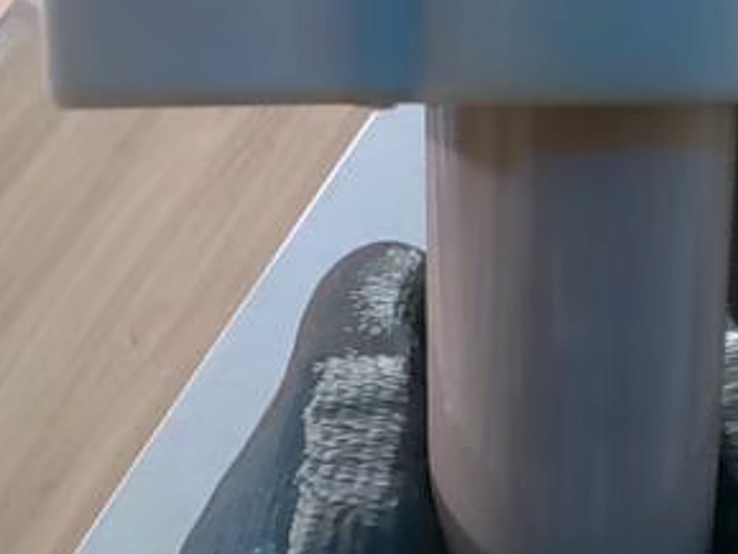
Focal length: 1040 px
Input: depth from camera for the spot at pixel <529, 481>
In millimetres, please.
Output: 61
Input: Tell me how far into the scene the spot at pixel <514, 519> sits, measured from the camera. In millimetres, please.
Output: 62
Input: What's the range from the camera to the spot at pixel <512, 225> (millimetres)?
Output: 59
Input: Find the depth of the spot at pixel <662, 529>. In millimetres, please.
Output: 60
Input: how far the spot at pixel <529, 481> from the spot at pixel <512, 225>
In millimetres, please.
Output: 15
